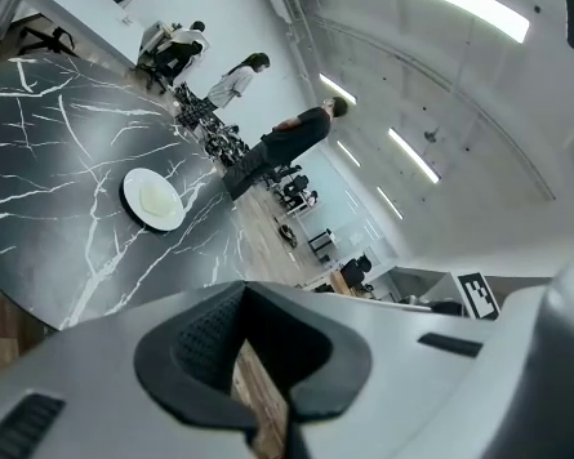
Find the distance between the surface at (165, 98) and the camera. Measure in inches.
89.2 inches
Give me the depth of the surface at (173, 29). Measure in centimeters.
186.1 centimeters
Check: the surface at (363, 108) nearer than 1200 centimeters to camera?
Yes
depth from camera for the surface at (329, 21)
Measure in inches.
98.8 inches
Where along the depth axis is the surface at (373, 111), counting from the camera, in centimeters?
447.2 centimeters
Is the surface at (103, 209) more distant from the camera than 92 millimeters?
Yes
